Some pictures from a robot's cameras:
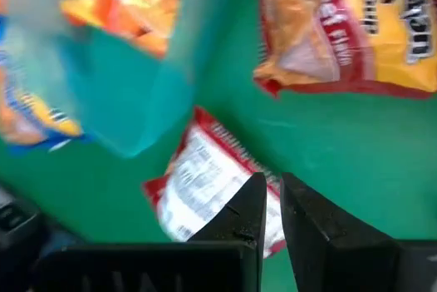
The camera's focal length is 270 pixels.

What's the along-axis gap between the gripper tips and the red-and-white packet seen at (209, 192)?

7.7 centimeters

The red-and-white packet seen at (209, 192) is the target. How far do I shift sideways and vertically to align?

4.2 centimeters to the left; 5.1 centimeters down

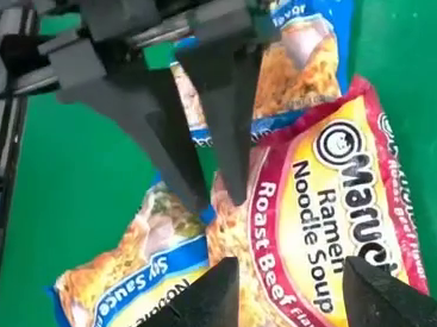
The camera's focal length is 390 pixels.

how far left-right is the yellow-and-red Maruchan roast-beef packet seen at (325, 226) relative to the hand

1.8 centimeters to the right

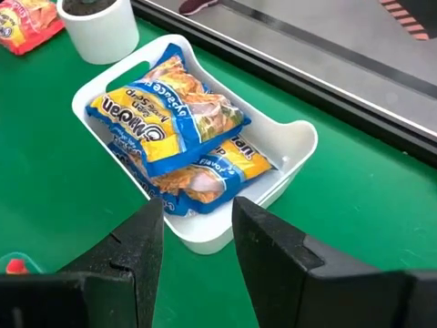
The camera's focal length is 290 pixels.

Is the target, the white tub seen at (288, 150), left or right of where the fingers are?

right

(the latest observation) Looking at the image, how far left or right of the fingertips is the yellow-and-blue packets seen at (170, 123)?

1.6 centimeters to the left

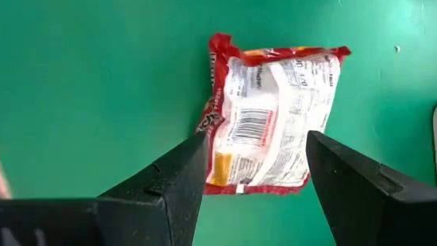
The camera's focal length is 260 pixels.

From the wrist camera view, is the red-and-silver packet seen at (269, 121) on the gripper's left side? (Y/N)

N

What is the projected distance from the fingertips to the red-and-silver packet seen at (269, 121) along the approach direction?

7.8 centimeters

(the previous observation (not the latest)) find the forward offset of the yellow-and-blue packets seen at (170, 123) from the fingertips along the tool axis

15.7 centimeters

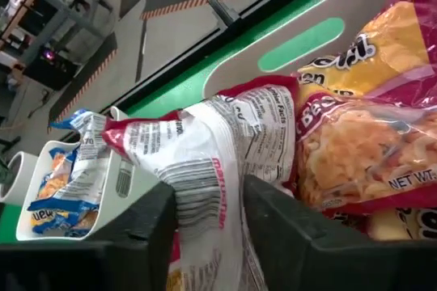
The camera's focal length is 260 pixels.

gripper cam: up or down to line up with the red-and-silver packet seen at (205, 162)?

up

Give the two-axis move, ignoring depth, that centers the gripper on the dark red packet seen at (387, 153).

6.4 centimeters to the right; 1.8 centimeters up

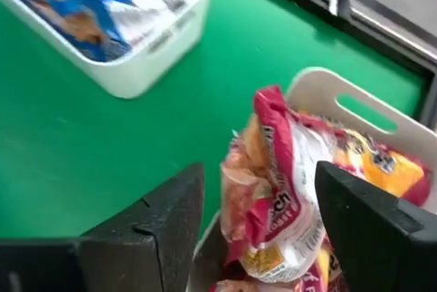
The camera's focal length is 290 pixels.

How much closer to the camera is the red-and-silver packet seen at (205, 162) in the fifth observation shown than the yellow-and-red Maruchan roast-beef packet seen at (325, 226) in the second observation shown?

7.9 centimeters

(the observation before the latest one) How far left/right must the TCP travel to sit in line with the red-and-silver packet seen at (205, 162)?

0.5 centimeters to the left

